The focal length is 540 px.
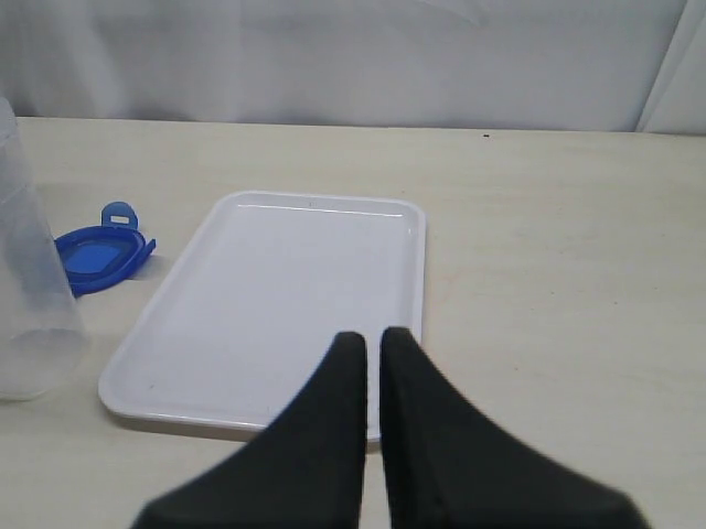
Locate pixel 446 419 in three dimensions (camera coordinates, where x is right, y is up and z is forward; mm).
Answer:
(13, -25, 78)

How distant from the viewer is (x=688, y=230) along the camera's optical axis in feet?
1.676

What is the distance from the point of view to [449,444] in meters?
0.070

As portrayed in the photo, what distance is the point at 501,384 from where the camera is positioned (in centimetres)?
36.1

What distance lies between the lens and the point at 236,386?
35.8 centimetres

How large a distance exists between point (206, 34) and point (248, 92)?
3.19 inches

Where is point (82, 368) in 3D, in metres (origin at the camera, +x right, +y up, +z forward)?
(-0.182, -0.084, 0.371)

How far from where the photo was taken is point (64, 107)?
720 millimetres

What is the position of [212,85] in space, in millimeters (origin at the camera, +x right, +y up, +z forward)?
(-175, 201, 688)

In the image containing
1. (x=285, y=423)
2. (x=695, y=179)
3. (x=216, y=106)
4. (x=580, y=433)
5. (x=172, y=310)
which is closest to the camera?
(x=285, y=423)

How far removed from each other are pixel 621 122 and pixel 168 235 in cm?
55.3

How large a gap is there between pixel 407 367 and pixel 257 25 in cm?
62.0

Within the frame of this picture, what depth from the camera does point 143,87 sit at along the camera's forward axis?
2.283ft

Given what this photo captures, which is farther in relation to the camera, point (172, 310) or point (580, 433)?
point (172, 310)

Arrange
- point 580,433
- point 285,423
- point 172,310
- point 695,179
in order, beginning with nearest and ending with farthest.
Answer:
point 285,423 < point 580,433 < point 172,310 < point 695,179

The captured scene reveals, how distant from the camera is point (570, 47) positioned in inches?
24.75

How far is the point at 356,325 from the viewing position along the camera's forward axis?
15.93 inches

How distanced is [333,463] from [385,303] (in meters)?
0.362

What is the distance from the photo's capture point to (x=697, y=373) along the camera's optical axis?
371 millimetres

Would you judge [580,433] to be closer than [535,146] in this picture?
Yes

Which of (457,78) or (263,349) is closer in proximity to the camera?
(263,349)

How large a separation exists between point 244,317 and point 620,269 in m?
0.315

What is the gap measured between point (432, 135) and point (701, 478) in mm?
474
